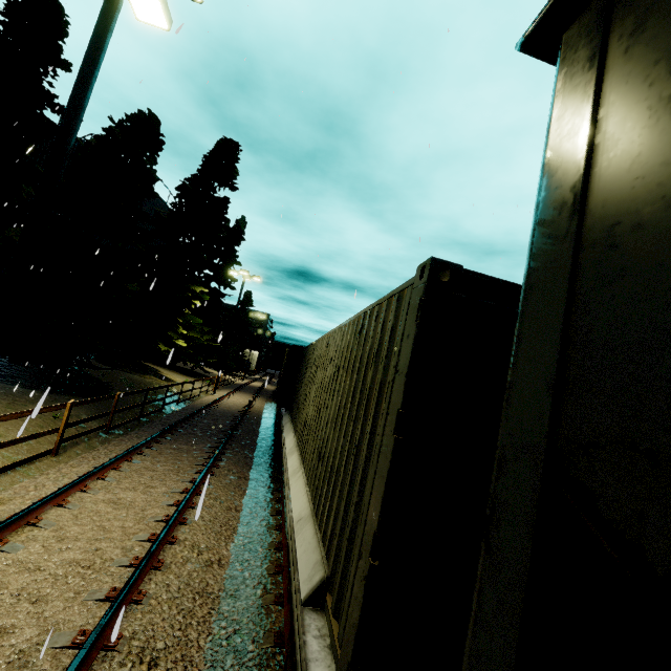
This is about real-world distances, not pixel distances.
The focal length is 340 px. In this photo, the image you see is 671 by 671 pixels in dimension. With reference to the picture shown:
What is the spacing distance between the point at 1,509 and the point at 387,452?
7.13 meters

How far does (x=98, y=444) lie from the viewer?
32.5 feet

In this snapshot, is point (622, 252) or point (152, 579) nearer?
point (622, 252)

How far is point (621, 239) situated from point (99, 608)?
5.82 m

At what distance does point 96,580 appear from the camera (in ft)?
14.5

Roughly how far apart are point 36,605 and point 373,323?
16.4 feet

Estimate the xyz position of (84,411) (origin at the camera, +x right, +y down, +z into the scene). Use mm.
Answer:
(-8309, 2515, 11102)

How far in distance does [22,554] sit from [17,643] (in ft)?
5.37

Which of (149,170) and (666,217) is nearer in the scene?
(666,217)

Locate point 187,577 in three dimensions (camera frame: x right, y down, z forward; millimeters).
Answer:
(-2157, 3514, 4879)

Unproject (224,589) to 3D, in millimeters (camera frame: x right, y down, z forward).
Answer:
(-1620, 3724, 4914)

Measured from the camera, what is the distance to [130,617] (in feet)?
12.9

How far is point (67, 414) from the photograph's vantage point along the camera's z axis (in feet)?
27.3

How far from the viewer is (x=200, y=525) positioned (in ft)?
20.8

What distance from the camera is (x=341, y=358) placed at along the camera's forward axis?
4594mm

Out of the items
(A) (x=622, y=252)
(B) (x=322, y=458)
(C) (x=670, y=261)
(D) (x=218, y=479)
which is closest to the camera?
(C) (x=670, y=261)

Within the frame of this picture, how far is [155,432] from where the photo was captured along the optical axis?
468 inches

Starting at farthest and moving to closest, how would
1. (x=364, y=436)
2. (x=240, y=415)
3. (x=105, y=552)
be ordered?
(x=240, y=415), (x=105, y=552), (x=364, y=436)

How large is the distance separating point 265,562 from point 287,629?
61.8 inches

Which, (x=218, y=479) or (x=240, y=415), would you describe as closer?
(x=218, y=479)

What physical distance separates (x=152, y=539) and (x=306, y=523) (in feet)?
11.3

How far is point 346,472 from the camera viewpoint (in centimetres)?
306

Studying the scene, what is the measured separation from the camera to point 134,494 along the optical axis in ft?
23.0
